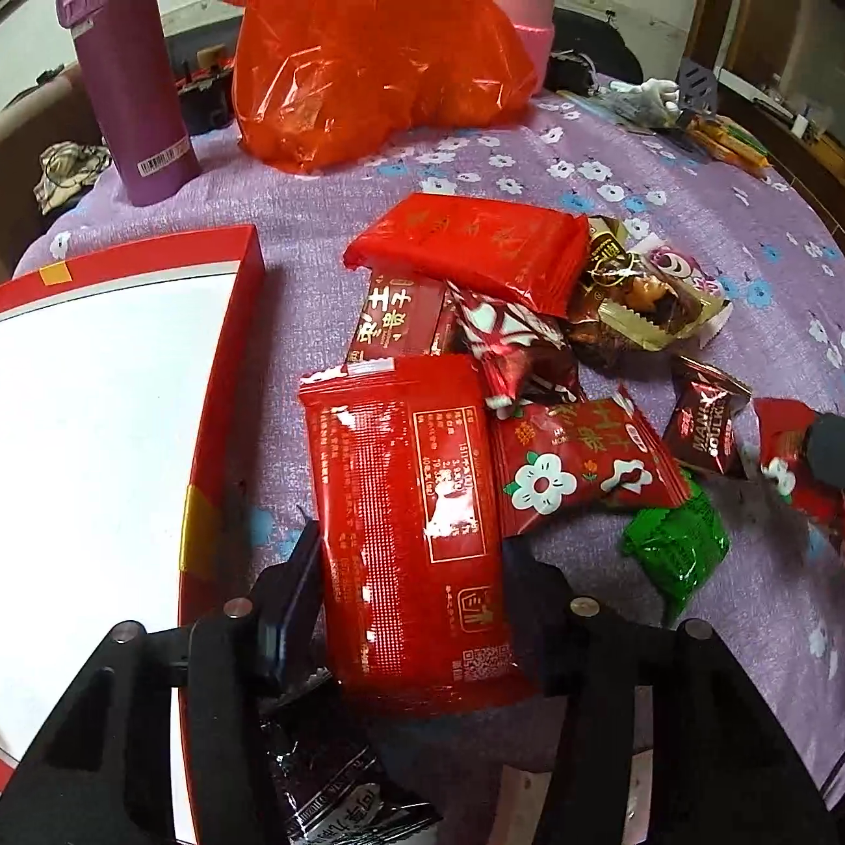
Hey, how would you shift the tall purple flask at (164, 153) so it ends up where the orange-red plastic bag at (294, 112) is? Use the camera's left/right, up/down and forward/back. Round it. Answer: 4 in to the right, then 0 in up, then 0 in back
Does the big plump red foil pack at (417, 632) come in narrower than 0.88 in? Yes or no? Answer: No
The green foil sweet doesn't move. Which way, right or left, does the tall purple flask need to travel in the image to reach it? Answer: Right
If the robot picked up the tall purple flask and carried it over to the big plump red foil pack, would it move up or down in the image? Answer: Down
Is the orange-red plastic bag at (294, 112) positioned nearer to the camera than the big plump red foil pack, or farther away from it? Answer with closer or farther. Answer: Farther
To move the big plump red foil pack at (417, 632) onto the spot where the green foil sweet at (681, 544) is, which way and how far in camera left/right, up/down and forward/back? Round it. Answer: 3 in to the right, then 1 in up, then 1 in forward
